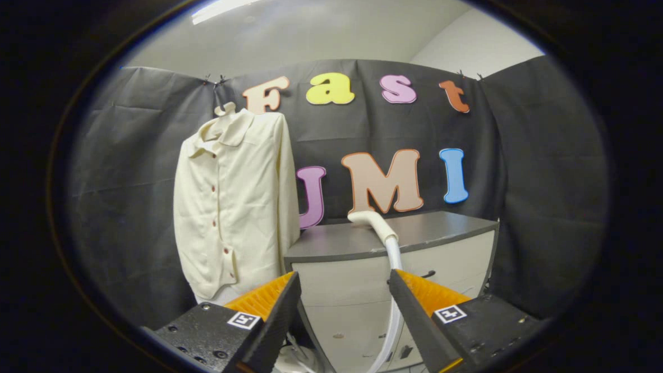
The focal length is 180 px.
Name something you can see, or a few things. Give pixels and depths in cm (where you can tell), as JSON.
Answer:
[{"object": "black cloth wall", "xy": [544, 185]}, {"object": "cream shirt", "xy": [235, 206], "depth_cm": 41.0}]

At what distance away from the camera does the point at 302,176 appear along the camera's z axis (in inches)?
31.99

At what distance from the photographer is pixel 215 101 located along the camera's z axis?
2.704 ft

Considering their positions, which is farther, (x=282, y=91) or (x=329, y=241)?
(x=282, y=91)

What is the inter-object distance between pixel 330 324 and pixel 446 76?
1.578 m

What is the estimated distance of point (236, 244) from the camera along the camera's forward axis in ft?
1.285

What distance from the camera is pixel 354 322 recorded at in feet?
1.185

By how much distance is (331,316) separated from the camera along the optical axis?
0.364 m

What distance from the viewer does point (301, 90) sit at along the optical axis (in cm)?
83.4

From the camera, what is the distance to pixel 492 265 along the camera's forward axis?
31.8 cm

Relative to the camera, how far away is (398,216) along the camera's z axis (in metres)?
0.781

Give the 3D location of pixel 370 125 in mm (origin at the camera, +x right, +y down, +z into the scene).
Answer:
(176, -332, 806)

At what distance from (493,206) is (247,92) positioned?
1.580 m

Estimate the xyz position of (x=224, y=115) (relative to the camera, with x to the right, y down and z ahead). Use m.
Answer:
(-0.348, -0.268, 0.479)

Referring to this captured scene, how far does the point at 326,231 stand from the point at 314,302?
259 mm

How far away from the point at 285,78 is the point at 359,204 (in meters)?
0.878

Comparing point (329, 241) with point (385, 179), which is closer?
point (329, 241)
